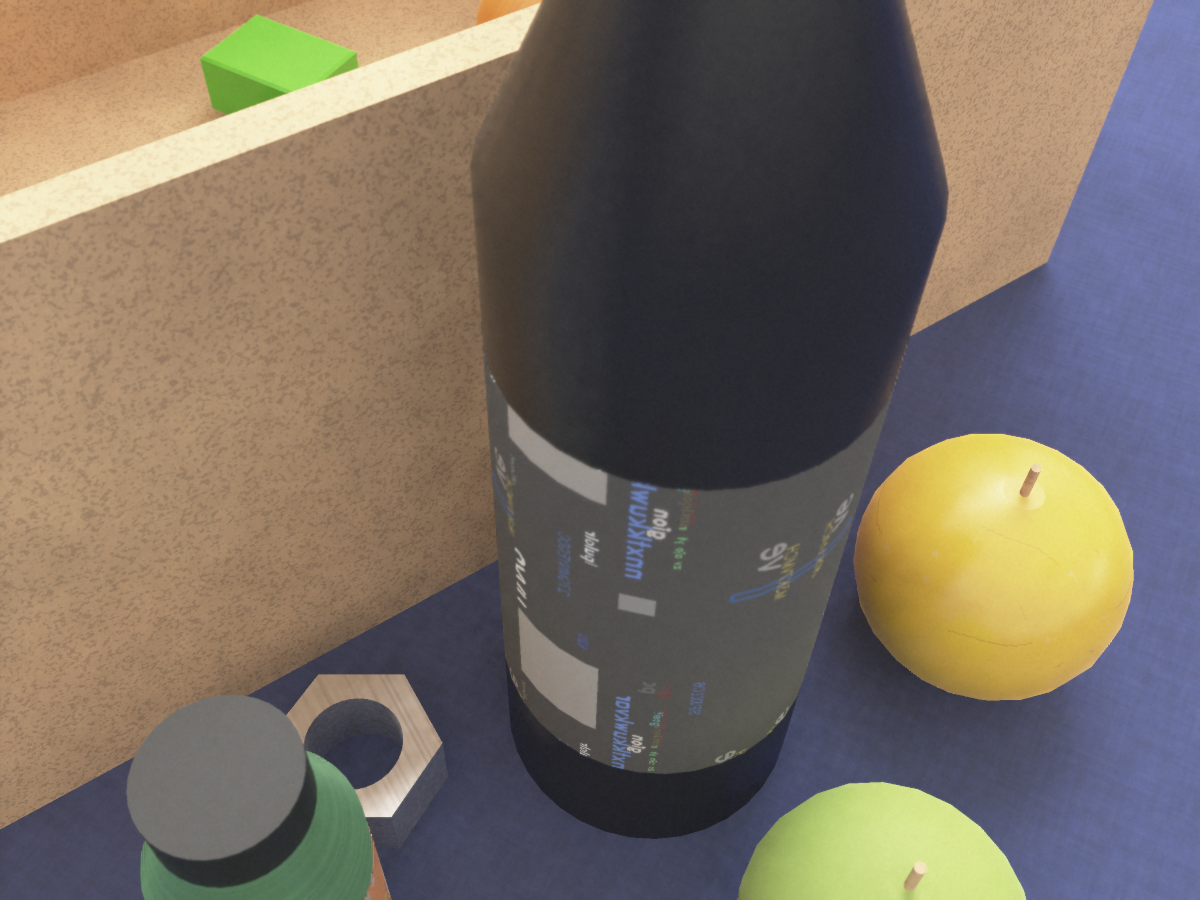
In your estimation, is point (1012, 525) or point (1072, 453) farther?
point (1072, 453)

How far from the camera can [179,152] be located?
0.226 meters

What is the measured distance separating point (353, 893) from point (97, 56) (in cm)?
39.4

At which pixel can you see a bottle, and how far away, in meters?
[246, 811], 0.213 meters

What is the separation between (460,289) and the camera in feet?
0.937

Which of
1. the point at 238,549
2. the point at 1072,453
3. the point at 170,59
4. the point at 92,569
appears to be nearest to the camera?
the point at 92,569

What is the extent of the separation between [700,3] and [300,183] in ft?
0.349

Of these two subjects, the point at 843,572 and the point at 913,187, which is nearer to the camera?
the point at 913,187

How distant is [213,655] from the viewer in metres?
0.326

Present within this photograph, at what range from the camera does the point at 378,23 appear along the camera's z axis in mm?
540

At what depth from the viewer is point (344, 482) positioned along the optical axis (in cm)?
30.9

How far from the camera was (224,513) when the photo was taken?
0.953 ft

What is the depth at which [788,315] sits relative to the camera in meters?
0.179

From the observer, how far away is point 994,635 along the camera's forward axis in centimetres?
30.9

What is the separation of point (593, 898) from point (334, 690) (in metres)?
0.084

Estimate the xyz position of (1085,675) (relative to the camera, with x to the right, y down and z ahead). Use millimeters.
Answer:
(137, 63, 357)

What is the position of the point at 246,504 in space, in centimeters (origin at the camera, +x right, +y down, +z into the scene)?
(-8.2, 1.3, 29.3)
